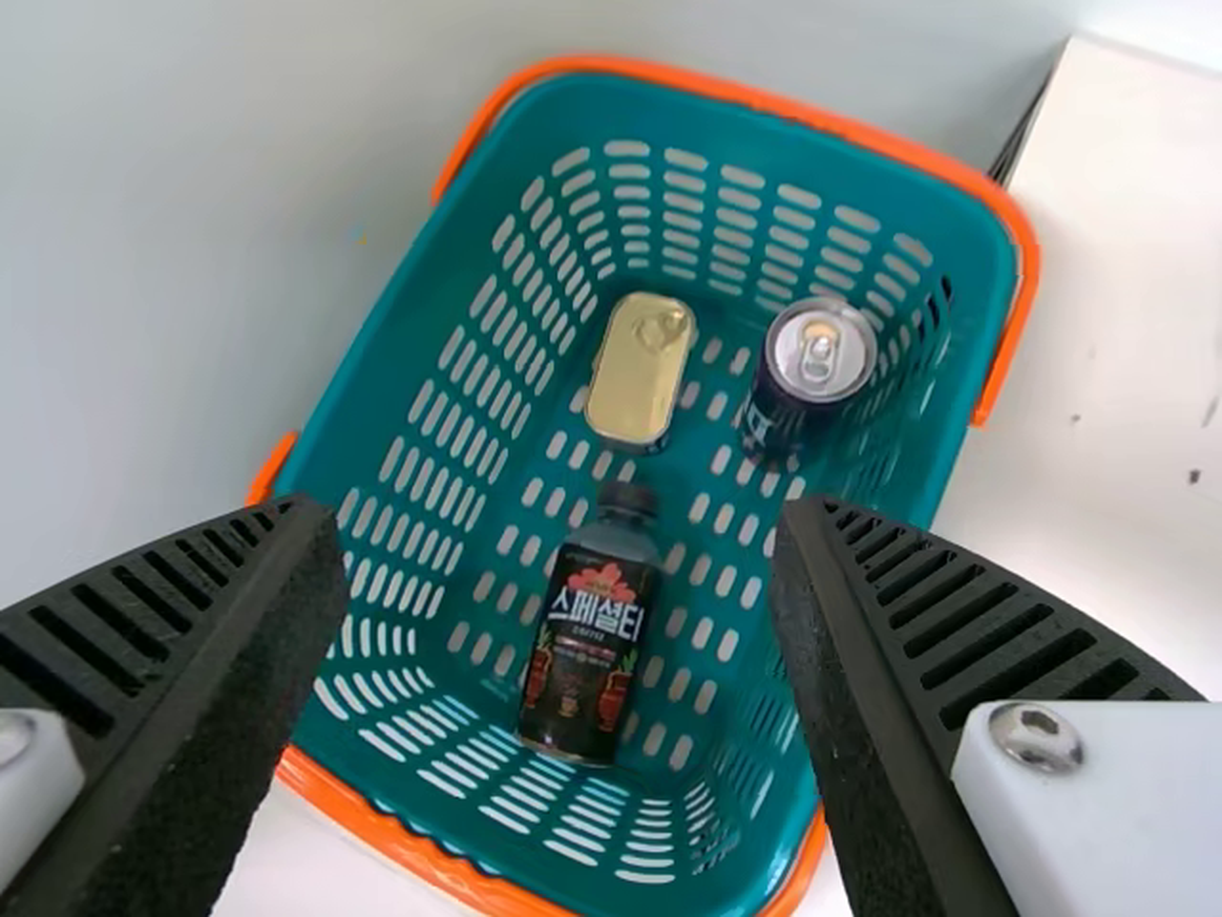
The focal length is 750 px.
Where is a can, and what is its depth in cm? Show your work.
Pixel: (821, 344)
Opposite edges: (757, 365), (847, 397)
Size in pixels = √((847 − 757)² + (397 − 365)²) = 96 px
Real size ≈ 4.6 cm
Depth = focal length × real size ÷ size in pixels = 750 × 4.6 ÷ 96 = 35.9 cm
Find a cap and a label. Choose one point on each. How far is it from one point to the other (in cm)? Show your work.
Cap: at (621, 495), depth ≈ 45.8 cm
Label: at (600, 593), depth ≈ 42.9 cm
Difference in the image plane ≈ 5.6 cm
Depth difference = 45.8 − 42.9 = 2.9 cm
Straight-line distance = √(difference in the image plane² + depth difference²) = √(5.6² + 2.9²) = 6.3 cm
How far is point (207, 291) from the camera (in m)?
0.433
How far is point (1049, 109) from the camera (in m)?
0.410
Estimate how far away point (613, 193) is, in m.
0.463
